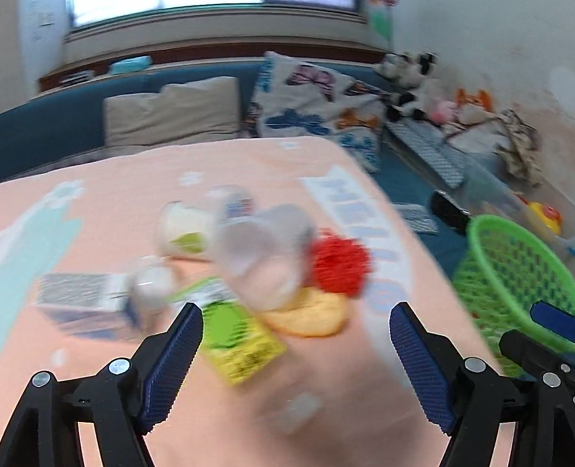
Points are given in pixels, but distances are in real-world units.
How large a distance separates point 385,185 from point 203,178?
79.9cm

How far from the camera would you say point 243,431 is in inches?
8.00

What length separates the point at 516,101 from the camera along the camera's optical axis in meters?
0.782

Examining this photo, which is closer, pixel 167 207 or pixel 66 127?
pixel 167 207

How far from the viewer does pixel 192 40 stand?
1.406 meters

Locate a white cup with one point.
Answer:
(181, 229)

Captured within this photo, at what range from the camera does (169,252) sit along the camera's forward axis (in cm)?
31.0

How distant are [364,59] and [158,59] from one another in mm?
1121

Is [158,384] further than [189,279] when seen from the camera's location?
No

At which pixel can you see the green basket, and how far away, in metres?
(522, 287), 0.424 metres

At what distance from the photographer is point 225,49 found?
49.95 inches

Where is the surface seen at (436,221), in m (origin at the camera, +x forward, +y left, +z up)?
(0.905, -0.495, 0.037)

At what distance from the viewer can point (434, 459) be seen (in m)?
0.178

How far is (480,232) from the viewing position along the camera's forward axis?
1.301 ft

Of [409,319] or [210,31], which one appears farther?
[210,31]

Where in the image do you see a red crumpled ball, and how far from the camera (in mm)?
[340,266], 290 mm

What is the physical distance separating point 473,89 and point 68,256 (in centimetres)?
142.7

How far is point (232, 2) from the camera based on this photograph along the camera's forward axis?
4.846 ft

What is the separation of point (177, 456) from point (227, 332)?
12.0cm

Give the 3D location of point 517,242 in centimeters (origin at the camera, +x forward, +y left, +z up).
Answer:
(41.6, -41.1, -1.7)

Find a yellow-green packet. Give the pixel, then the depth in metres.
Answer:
(239, 342), 0.222 metres

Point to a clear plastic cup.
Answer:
(263, 255)

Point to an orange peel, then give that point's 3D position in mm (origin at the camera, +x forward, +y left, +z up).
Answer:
(309, 316), at (281, -21, -80)
